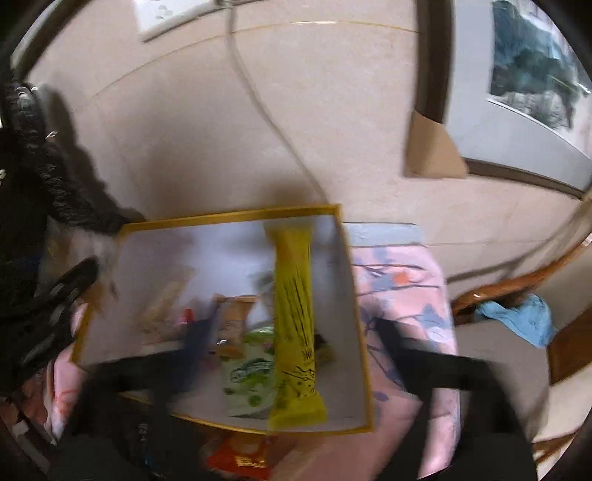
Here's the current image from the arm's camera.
closer one (the spot at pixel column 488, row 226, the spot at pixel column 202, row 370) = The spot at pixel column 202, row 370.
depth to the spot at pixel column 244, row 295 = 320 millimetres.
the spot at pixel column 253, row 169 depth (from camera) = 328 millimetres.
distance from camera to the spot at pixel column 141, row 110 = 241 millimetres.
